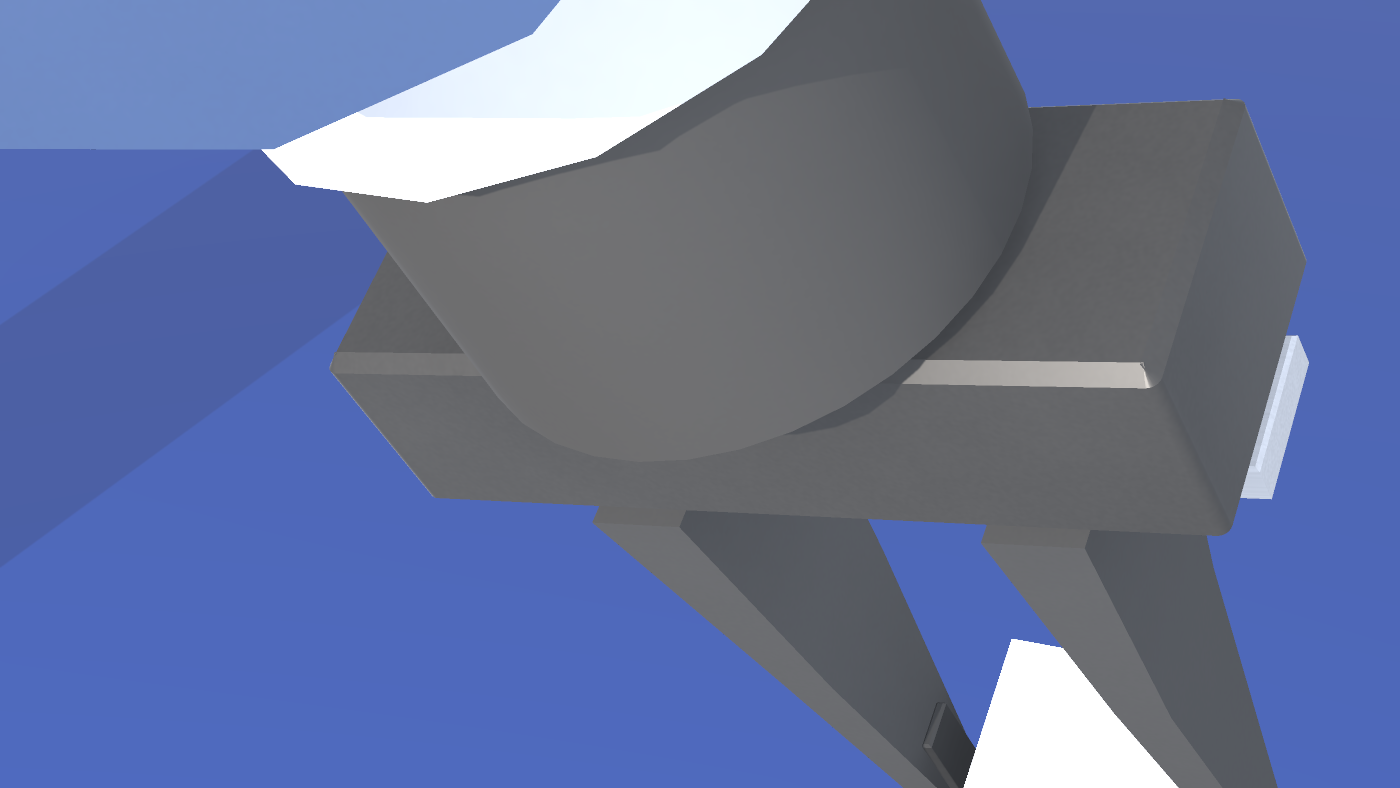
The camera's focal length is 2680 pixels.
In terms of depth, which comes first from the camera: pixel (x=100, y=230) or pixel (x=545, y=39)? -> pixel (x=545, y=39)
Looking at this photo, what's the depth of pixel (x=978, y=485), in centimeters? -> 29.7 centimetres
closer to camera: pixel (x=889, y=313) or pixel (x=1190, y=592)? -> pixel (x=889, y=313)
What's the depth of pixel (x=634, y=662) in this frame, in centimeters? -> 82.1 centimetres
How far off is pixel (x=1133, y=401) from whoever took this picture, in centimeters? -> 27.3 centimetres
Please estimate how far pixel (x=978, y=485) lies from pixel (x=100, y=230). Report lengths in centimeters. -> 78.5 centimetres
